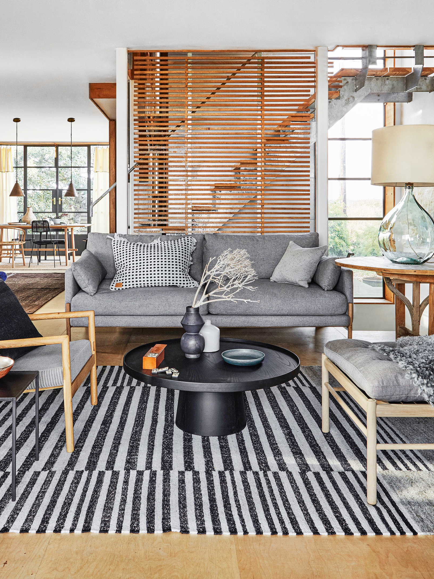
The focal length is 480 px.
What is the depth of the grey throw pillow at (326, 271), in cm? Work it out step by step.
Edges: (335, 256), (322, 288)
True span ≈ 27.6 cm
Span in the image = √((335 - 322)² + (288 - 256)²) = 35 px
Distance from the camera = focal length × true span / span in the image = 480 × 27.6 / 35 = 378.5 cm
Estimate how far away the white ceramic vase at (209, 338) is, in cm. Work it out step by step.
Edges: (209, 320), (209, 352)
True span ≈ 16.2 cm
Span in the image = 352 - 320 = 32 px
Distance from the camera = focal length × true span / span in the image = 480 × 16.2 / 32 = 243.0 cm
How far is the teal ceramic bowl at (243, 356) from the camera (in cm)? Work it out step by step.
Edges: (221, 355), (264, 355)
True span ≈ 20.7 cm
Span in the image = 264 - 221 = 43 px
Distance from the camera = focal length × true span / span in the image = 480 × 20.7 / 43 = 231.1 cm
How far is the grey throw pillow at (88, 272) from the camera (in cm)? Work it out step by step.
Edges: (72, 262), (98, 286)
True span ≈ 27.3 cm
Span in the image = √((98 - 72)² + (286 - 262)²) = 35 px
Distance from the camera = focal length × true span / span in the image = 480 × 27.3 / 35 = 374.4 cm
